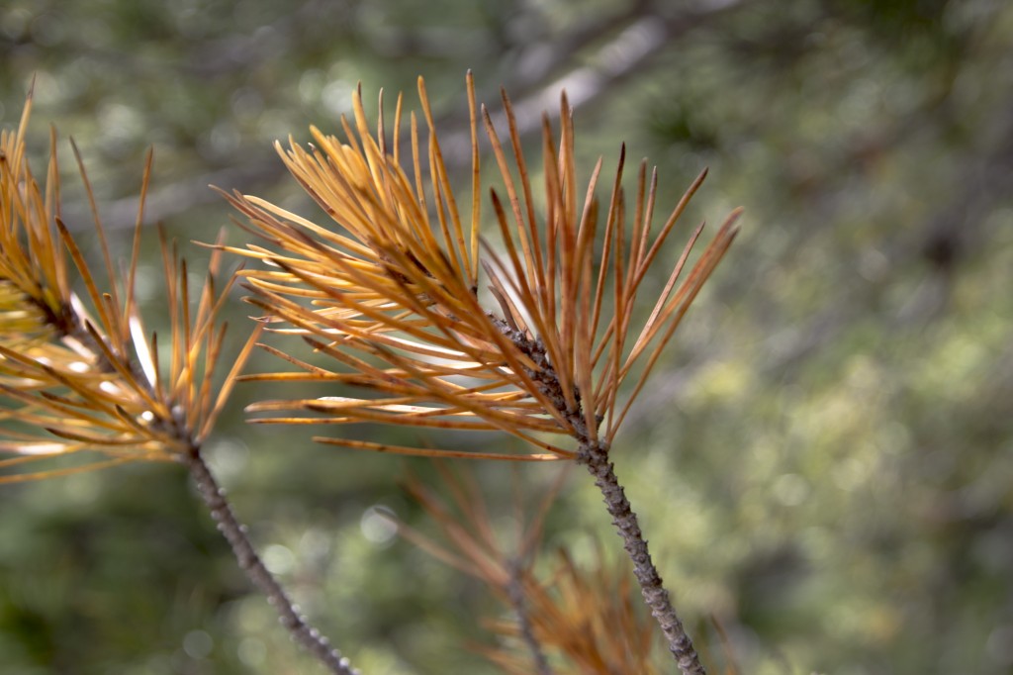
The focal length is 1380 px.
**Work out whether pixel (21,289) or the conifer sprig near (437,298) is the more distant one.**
Looking at pixel (21,289) and the conifer sprig near (437,298), the one further back is pixel (21,289).

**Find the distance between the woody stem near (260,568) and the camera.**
Looking through the camera, the woody stem near (260,568) is about 27.1 cm away.

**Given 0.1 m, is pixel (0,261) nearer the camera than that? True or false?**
false

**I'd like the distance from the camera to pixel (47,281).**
The distance from the camera to pixel (47,281) is 28.7 cm.

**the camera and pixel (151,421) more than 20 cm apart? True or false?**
true

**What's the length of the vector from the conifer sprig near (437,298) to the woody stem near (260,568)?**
From the conifer sprig near (437,298) to the woody stem near (260,568) it is 7.0 cm.

